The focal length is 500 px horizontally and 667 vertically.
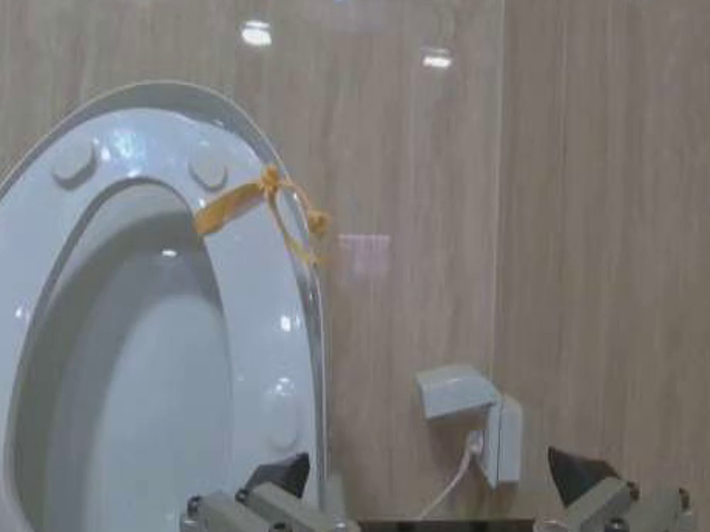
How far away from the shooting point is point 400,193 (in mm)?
876

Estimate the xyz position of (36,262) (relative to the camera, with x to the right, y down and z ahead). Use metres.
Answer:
(-0.308, -0.001, 0.523)

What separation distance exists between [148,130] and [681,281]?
1.716 ft

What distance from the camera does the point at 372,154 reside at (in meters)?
0.88

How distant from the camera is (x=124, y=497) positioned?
0.57 m

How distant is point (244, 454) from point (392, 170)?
20.05 inches

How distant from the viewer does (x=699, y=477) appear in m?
0.34

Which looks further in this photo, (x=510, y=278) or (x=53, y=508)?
(x=510, y=278)

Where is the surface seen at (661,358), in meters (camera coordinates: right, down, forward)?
(0.265, 0.059, 0.398)

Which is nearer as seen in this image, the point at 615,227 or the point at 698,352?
the point at 698,352

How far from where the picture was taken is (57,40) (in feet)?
2.82

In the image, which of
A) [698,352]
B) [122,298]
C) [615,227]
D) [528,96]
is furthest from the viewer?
[528,96]

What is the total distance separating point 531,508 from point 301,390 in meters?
0.38

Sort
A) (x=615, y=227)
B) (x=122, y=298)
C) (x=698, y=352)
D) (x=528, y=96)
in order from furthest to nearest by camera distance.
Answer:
1. (x=528, y=96)
2. (x=122, y=298)
3. (x=615, y=227)
4. (x=698, y=352)

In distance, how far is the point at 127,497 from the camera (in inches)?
22.27

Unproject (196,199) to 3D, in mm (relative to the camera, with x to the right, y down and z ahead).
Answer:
(-159, -50, 536)

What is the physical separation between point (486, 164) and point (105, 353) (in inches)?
24.74

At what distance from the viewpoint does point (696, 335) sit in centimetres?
35.8

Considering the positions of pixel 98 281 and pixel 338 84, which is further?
pixel 338 84

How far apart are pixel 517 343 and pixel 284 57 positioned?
0.53 meters

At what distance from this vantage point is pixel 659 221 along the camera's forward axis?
1.358 feet

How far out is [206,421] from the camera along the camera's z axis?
579 mm

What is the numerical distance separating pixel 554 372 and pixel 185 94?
52.2 centimetres
